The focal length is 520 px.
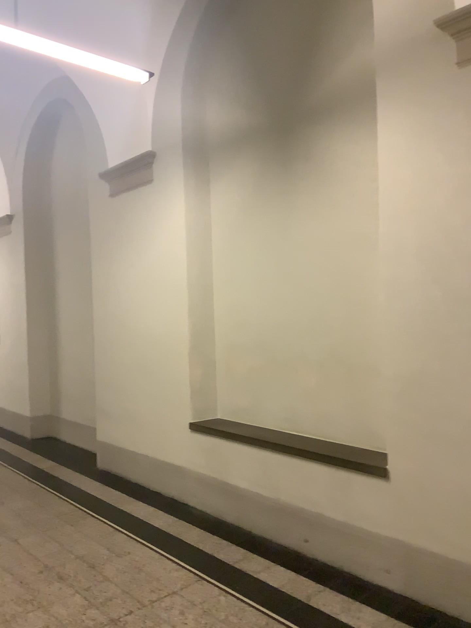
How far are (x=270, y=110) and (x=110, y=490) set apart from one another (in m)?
3.49

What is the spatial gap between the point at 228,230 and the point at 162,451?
2.04 m

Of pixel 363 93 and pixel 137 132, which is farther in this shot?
pixel 137 132

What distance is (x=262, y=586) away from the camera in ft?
9.77

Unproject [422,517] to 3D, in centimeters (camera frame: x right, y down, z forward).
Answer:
(101, 113, 280)

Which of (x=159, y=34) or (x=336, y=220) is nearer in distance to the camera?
(x=336, y=220)

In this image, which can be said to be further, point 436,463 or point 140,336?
point 140,336

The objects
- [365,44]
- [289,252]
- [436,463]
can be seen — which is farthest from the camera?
[289,252]

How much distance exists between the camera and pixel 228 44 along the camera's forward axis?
422cm

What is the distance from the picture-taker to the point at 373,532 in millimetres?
3033

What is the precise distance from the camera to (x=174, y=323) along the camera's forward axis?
4.39 metres

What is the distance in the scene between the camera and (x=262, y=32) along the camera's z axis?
3943mm

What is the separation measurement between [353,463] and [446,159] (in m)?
1.79

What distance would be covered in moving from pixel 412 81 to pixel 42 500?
13.8 ft

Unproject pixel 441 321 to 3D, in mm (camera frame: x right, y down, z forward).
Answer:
(1073, 74, 2695)

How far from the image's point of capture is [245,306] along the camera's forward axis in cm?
418

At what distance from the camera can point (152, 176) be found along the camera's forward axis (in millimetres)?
4633

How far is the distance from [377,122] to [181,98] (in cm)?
200

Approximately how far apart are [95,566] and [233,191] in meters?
2.89

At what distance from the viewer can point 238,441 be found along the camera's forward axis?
3865mm

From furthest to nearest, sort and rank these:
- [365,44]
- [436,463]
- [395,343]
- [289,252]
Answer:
[289,252] > [365,44] > [395,343] > [436,463]

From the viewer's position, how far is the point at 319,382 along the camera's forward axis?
3.64 metres

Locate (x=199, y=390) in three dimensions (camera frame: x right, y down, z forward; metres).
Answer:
(-0.31, 0.71, 4.45)
